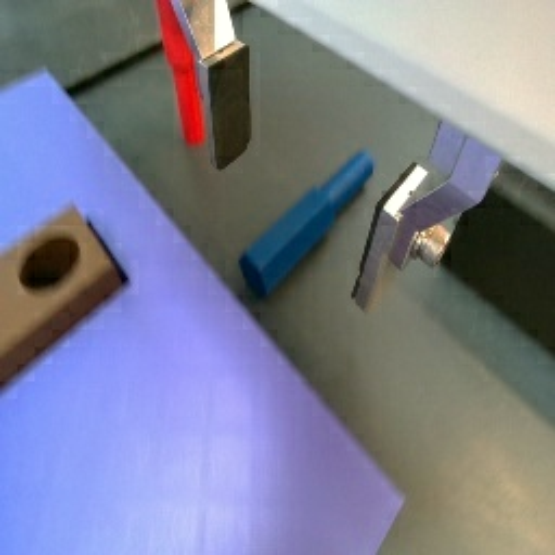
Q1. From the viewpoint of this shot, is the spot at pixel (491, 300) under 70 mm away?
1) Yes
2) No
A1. 2

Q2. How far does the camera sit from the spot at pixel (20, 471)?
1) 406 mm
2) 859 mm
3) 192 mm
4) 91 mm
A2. 4

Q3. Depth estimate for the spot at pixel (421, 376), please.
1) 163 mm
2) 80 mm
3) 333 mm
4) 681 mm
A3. 1

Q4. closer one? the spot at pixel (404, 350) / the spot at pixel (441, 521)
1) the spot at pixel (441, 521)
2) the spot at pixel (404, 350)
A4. 1

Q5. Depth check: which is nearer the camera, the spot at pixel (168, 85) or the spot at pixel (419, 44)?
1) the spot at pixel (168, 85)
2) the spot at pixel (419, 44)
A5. 2

